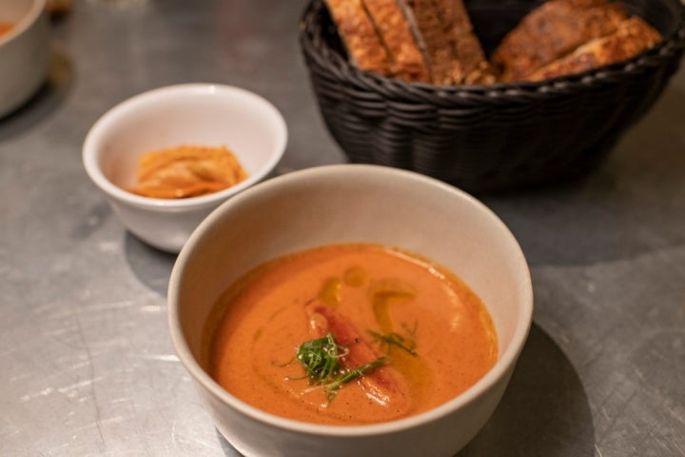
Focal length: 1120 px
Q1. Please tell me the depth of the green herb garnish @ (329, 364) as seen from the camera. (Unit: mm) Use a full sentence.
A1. The depth of the green herb garnish @ (329, 364) is 447 millimeters.

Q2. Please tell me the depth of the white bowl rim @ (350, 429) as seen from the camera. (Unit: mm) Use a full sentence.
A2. The depth of the white bowl rim @ (350, 429) is 397 millimeters.

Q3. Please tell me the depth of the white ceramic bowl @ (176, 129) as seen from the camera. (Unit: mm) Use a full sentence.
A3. The depth of the white ceramic bowl @ (176, 129) is 592 millimeters.

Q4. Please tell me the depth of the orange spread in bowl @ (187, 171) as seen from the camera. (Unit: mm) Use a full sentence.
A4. The depth of the orange spread in bowl @ (187, 171) is 549 millimeters.

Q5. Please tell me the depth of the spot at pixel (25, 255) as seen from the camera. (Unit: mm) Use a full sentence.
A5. The depth of the spot at pixel (25, 255) is 561 millimeters.

